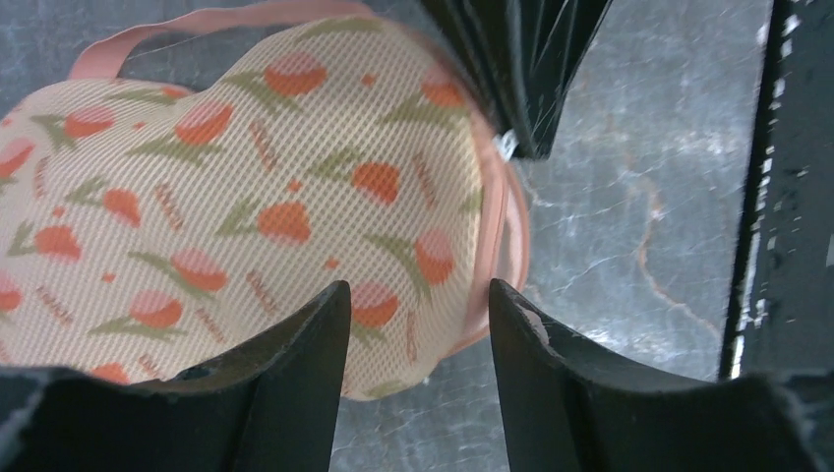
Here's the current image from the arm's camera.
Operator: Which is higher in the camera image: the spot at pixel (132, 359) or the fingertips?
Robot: The fingertips are higher in the camera image.
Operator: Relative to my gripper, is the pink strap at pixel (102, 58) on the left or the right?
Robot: Left, no doubt.
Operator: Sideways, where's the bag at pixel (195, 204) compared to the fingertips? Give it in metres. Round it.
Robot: Looks like 0.10 m to the left.
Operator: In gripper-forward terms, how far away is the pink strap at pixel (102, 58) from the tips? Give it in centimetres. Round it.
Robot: Around 18 cm forward.
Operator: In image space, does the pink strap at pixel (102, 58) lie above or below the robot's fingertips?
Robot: The pink strap at pixel (102, 58) appears above the robot's fingertips in the photo.
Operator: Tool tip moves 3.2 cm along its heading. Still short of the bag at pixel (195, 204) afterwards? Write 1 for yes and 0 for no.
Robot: 1
